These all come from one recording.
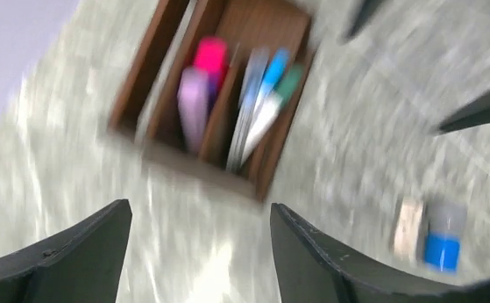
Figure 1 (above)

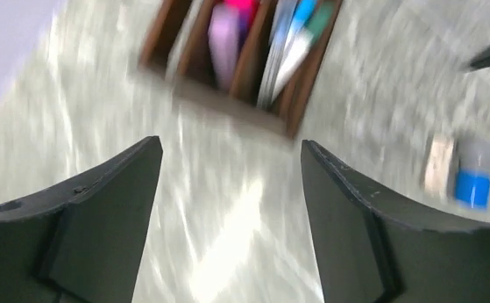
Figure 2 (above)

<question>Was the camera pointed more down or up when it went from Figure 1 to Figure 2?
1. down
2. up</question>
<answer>1</answer>
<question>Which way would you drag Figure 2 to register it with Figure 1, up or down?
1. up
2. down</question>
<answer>2</answer>
